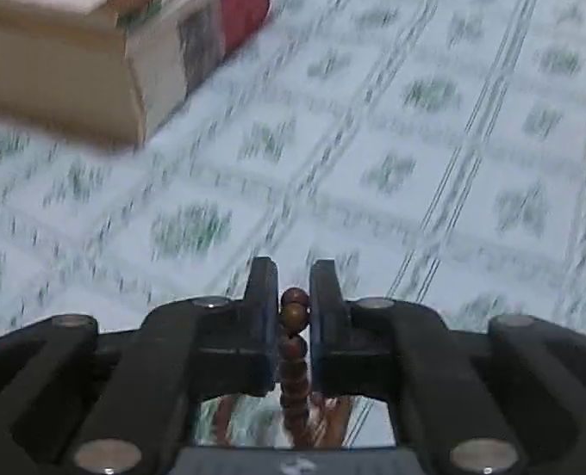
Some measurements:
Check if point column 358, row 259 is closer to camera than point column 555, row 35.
yes
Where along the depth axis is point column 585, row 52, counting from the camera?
approx. 507 mm
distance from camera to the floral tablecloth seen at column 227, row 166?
approx. 412 mm
